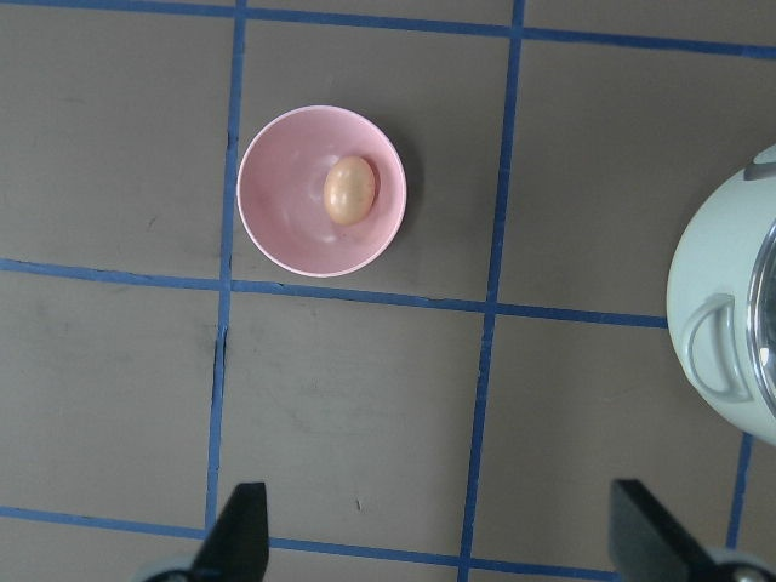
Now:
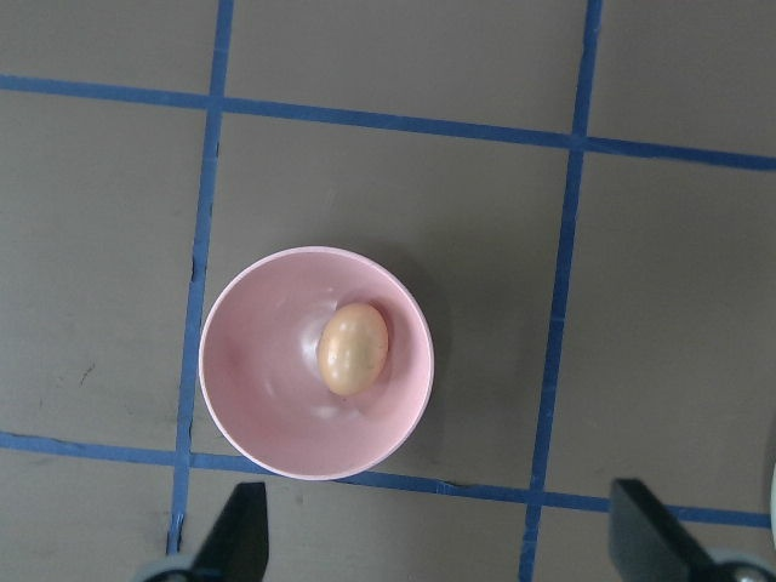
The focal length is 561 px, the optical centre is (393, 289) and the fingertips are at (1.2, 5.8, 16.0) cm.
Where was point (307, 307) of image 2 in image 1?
[315, 160]
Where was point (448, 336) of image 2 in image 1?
[421, 186]
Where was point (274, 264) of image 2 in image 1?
[290, 120]
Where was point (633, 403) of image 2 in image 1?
[564, 234]
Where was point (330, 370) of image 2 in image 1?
[332, 207]
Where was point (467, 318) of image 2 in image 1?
[436, 171]
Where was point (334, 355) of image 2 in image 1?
[334, 195]
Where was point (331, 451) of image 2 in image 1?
[334, 262]
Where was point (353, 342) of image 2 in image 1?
[348, 184]
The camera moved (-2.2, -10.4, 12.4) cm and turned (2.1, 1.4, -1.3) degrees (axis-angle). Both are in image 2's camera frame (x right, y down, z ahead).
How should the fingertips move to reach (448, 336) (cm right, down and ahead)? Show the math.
Same point in image 1: (421, 186)
Lens distortion: small
Corrected for the turn = (421, 186) rotated by (-2.1, -1.4, 1.3) degrees = (409, 208)
Parallax in y = 208 - 336 = -128 px
Pixels from centre = 208 - 289 = -81 px
Depth = (focal length * move down - pixels from centre * move ahead) / parallax = (561 * (-10.4) - (-81) * 12.4) / (-128) = (-5834.4 - (-1004.4)) / (-128) = -4830 / (-128) = 37.7 cm
Right of the camera = (x - centre x) * depth / focal length = (448 - 393) * 37.7 / 561 = 3.7 cm
Down from the camera = (y - centre y) * depth / focal length = (336 - 289) * 37.7 / 561 = 3.2 cm
From the fingertips = (right, down, depth) - fingertips = (3.7, 3.2, 37.7) - (1.2, 5.8, 16.0) = (2.5, -2.6, 21.7) cm
Between the fingers? no
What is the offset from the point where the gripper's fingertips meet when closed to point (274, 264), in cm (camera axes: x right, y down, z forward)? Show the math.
Same point in image 1: (290, 120)
Lens distortion: small
Corrected for the turn = (290, 120) rotated by (-2.1, -1.4, 1.3) degrees = (281, 139)
Parallax in y = 139 - 264 = -125 px
Pixels from centre = 139 - 289 = -150 px
Depth = (focal length * move down - pixels from centre * move ahead) / parallax = (561 * (-10.4) - (-150) * 12.4) / (-125) = (-5834.4 - (-1860)) / (-125) = -3974.4 / (-125) = 31.8 cm
Right of the camera = (x - centre x) * depth / focal length = (274 - 393) * 31.8 / 561 = -6.7 cm
Down from the camera = (y - centre y) * depth / focal length = (264 - 289) * 31.8 / 561 = -1.4 cm
From the fingertips = (right, down, depth) - fingertips = (-6.7, -1.4, 31.8) - (1.2, 5.8, 16.0) = (-7.9, -7.2, 15.8) cm
Between the fingers? no
